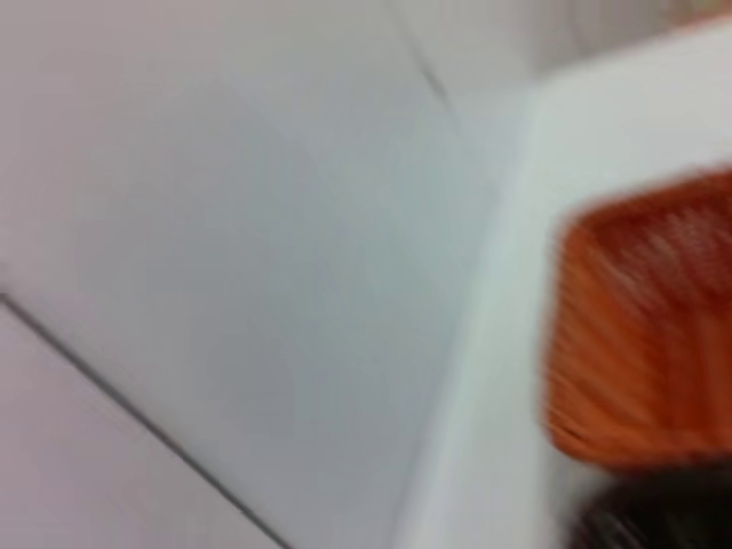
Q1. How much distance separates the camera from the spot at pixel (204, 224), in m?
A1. 0.396 m

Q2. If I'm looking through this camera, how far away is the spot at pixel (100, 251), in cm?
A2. 34.3 cm

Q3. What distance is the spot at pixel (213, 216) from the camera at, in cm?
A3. 40.2 cm

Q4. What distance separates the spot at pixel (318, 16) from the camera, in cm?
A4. 50.5 cm

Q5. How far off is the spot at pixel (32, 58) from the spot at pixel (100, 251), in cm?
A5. 9.4 cm

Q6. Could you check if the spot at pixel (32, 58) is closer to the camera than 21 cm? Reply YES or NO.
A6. NO

